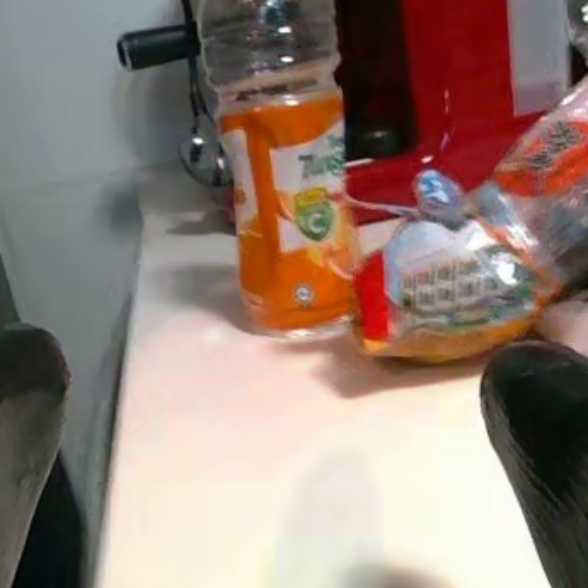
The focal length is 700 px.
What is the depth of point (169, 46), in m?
0.521
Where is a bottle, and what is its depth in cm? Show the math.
Position in the image: (282, 137)
Endpoints: (216, 114), (343, 101)
Size in the image = sqrt((343 - 216)**2 + (114 - 101)**2) = 128 px
Actual size ~ 5.3 cm
Distance = focal length * actual size / size in the image = 700 * 5.3 / 128 = 29.0 cm
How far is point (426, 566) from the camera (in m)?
0.151
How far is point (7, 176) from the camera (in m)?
0.668
